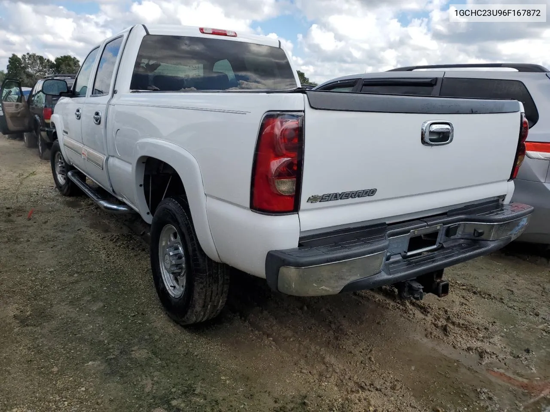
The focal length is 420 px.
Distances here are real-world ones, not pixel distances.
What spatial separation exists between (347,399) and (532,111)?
3174 millimetres

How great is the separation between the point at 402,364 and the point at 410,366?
45 millimetres

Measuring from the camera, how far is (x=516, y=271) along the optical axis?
13.7 ft

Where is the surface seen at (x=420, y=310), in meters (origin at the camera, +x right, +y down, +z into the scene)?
(1.14, 0.82, 3.32)

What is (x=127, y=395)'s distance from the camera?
7.55 ft

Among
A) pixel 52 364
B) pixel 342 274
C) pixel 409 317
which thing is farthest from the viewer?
pixel 409 317

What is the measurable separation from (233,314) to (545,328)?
233cm

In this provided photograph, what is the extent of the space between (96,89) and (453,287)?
3969 millimetres

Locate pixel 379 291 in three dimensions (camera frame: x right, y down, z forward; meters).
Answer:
(0.88, 0.72, 3.57)

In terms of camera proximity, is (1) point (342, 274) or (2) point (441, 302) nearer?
(1) point (342, 274)

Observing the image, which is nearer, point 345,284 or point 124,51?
point 345,284

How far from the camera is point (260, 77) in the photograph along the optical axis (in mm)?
4039

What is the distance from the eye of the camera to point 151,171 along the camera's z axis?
3258 mm

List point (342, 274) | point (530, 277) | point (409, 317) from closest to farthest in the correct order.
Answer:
point (342, 274) < point (409, 317) < point (530, 277)

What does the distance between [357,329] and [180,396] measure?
4.32 feet

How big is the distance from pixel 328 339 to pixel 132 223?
3198 millimetres

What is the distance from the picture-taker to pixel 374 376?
2.53m

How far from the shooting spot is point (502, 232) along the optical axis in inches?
108

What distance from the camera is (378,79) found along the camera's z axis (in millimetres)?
5188

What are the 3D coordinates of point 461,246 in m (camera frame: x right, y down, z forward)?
(1.18, 0.26, 2.67)

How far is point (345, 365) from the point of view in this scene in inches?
103

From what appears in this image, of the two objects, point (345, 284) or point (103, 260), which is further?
point (103, 260)

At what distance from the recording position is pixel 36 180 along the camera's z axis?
754cm
